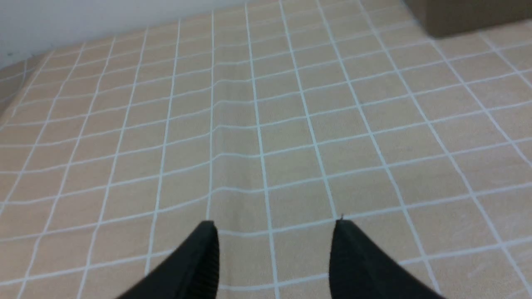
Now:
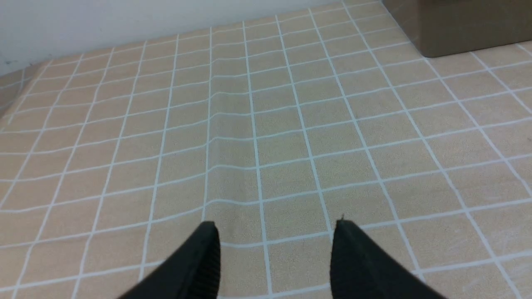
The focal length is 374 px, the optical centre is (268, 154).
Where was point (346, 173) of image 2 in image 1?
[351, 159]
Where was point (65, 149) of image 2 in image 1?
[70, 140]
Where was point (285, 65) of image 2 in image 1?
[288, 51]
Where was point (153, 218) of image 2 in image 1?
[160, 207]
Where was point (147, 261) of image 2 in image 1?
[153, 250]
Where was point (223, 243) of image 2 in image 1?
[229, 232]
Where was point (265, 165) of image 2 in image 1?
[270, 153]
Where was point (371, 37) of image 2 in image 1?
[375, 20]
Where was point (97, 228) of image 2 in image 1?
[104, 218]
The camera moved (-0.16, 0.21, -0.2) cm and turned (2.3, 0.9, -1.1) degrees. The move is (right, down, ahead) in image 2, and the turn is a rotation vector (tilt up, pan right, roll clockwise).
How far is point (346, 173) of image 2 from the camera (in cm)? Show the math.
Match in image 1: (351, 159)
Lens distortion: small
Without the rotation = (351, 159) rotated by (-2.3, -0.9, 1.1) degrees = (345, 176)
Parallax in y = 176 - 173 = 3 px, too small to triangulate
Depth ≈ 31.3 cm
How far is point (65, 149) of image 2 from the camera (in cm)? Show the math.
Match in image 1: (70, 140)
Lens distortion: small
Without the rotation = (70, 140) rotated by (-2.3, -0.9, 1.1) degrees = (63, 151)
Parallax in x = 63 - 65 = -2 px, too small to triangulate
Depth ≈ 39.7 cm
